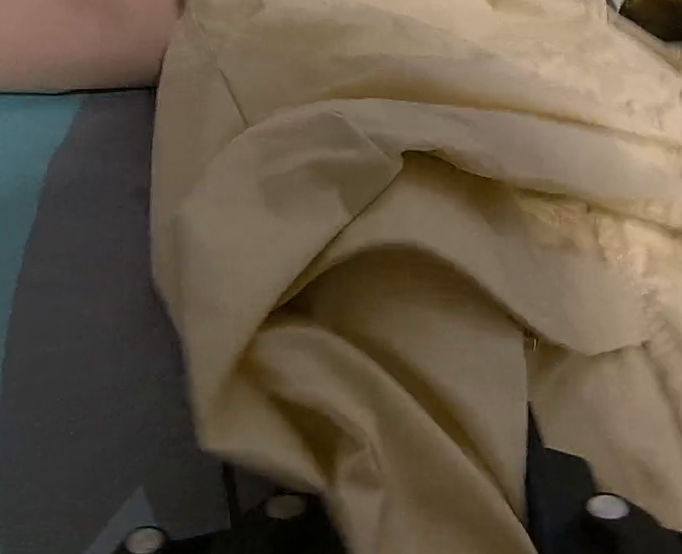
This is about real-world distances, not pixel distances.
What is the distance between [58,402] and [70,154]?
9.9cm

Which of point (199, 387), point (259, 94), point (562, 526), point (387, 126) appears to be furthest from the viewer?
point (259, 94)

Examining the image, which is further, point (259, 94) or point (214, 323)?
point (259, 94)

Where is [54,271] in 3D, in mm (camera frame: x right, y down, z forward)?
(-99, -3, 144)

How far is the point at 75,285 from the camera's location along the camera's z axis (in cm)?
14.3

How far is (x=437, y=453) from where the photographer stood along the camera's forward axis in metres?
0.084

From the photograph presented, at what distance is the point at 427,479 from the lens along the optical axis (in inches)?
3.25

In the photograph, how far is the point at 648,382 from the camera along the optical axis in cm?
13.8

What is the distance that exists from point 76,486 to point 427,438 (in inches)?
3.93

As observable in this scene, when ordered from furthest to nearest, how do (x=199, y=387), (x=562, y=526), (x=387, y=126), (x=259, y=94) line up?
(x=259, y=94), (x=387, y=126), (x=199, y=387), (x=562, y=526)

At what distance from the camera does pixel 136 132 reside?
0.598 feet

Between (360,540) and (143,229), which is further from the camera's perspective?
(143,229)

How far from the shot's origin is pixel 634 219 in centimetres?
16.9

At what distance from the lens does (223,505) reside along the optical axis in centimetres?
12.0

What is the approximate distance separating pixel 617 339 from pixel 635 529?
9.5cm

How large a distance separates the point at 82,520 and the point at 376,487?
8.7 cm

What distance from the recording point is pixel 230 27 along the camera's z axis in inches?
6.32

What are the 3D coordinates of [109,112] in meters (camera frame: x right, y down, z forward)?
(-0.104, -0.070, 0.184)

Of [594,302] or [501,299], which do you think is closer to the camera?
[501,299]

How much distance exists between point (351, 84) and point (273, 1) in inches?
2.26

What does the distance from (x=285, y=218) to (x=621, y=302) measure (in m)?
0.123

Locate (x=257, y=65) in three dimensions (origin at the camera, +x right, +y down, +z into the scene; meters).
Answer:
(-0.030, -0.070, 0.150)

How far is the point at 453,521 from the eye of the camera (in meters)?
0.078
